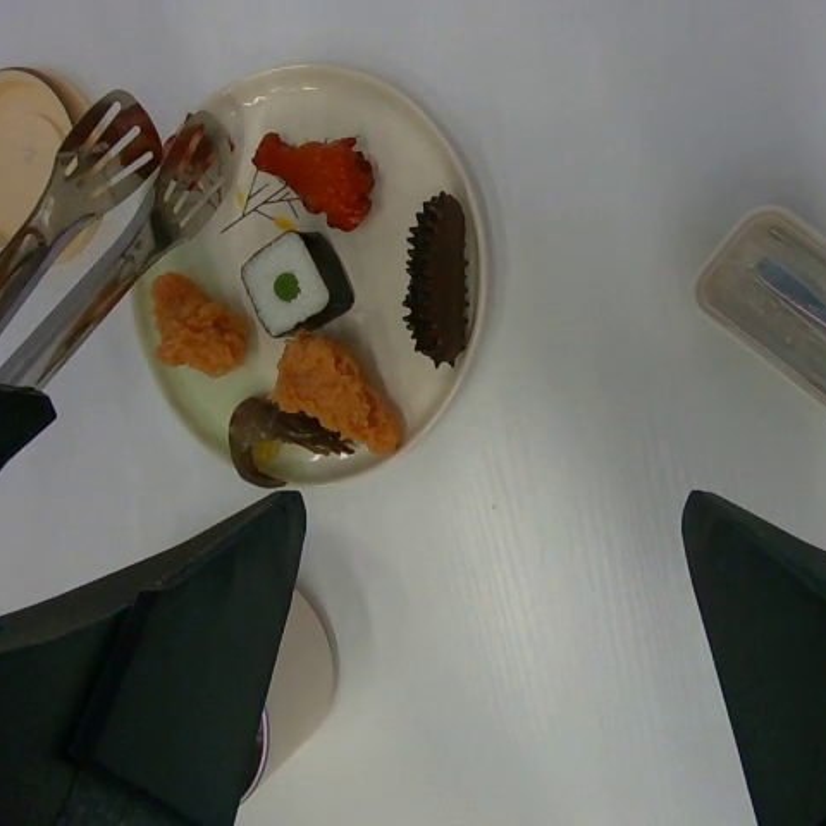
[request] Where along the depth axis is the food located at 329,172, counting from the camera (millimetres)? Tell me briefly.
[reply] Somewhere near 304 mm.
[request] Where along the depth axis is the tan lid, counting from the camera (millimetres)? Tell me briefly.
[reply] Somewhere near 393 mm.
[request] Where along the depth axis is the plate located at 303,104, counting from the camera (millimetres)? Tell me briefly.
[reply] Somewhere near 334 mm.
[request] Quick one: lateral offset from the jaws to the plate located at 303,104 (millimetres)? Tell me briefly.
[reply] Something like 95 mm to the left.
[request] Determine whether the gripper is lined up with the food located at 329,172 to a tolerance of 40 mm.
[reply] nope
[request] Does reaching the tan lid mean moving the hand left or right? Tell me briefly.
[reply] Left, I think.
